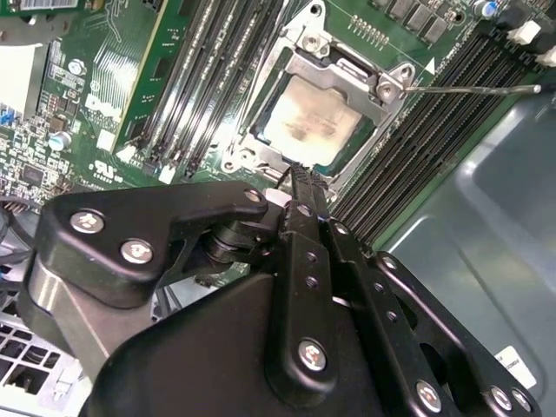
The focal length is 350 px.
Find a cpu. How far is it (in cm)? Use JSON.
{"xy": [318, 122], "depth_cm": 18.5}
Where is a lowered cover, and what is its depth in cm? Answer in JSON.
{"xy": [368, 105], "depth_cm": 17.9}
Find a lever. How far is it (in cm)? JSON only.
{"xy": [473, 89], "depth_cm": 13.4}
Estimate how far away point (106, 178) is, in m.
0.211
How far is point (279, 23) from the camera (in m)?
0.165
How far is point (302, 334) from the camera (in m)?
0.066
